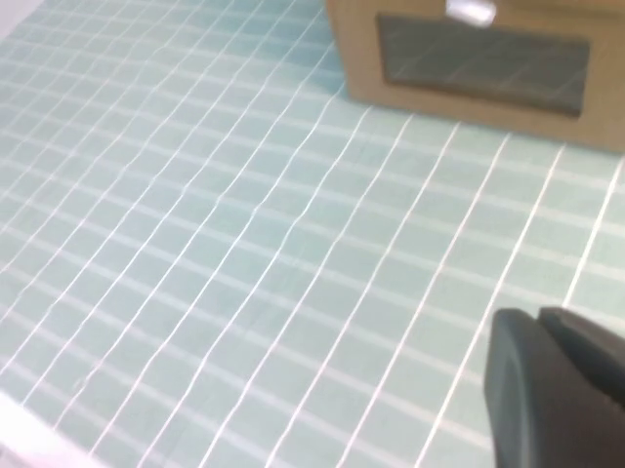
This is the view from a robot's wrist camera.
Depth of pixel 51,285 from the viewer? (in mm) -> 610 millimetres
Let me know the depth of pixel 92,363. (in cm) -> 53.5 centimetres
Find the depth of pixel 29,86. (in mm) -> 862 millimetres
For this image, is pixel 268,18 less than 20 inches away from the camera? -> no
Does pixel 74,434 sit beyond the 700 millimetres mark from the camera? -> no
